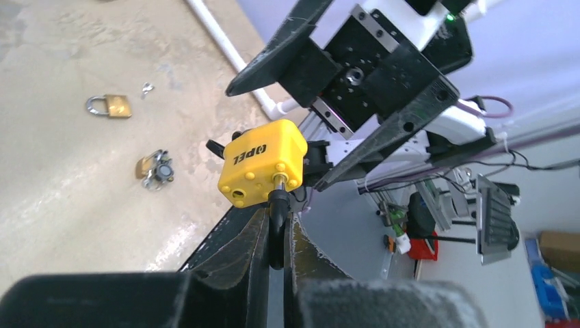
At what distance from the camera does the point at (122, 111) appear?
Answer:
about 18.2 inches
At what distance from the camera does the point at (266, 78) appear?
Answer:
about 9.6 inches
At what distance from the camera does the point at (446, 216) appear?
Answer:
about 55.4 inches
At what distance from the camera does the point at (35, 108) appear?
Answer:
about 15.3 inches
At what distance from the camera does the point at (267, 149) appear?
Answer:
about 6.1 inches
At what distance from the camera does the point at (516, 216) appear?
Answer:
about 101.9 inches
